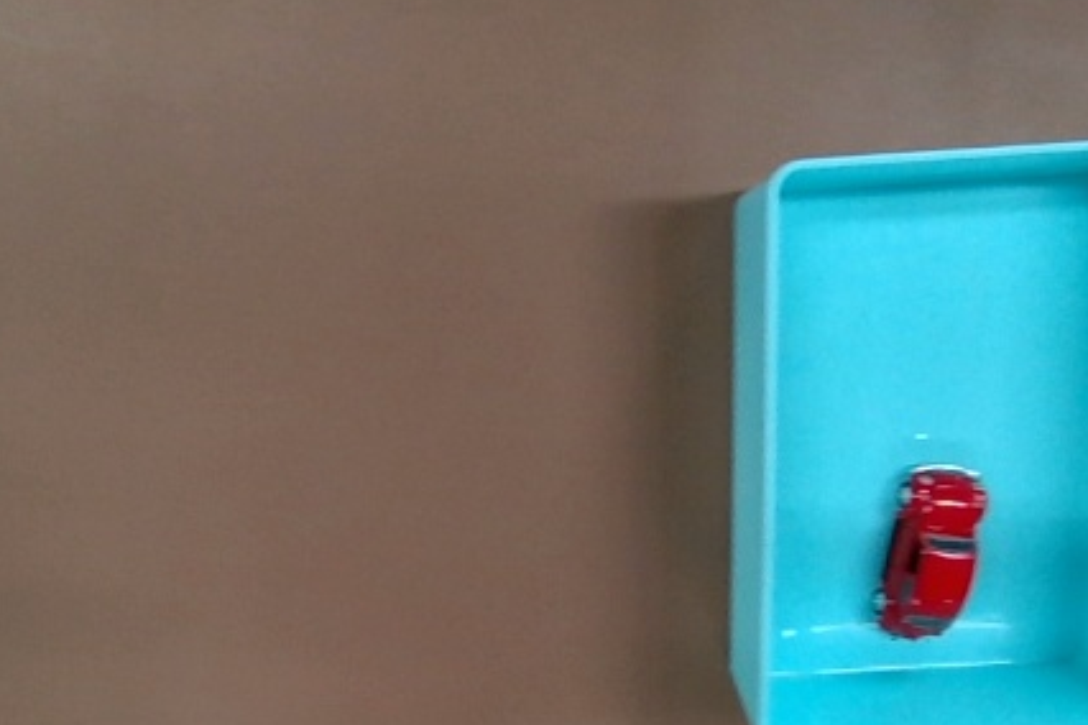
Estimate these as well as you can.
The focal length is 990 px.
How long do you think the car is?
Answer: around 10.5 cm
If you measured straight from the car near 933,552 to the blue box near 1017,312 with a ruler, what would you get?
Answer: around 14.7 cm
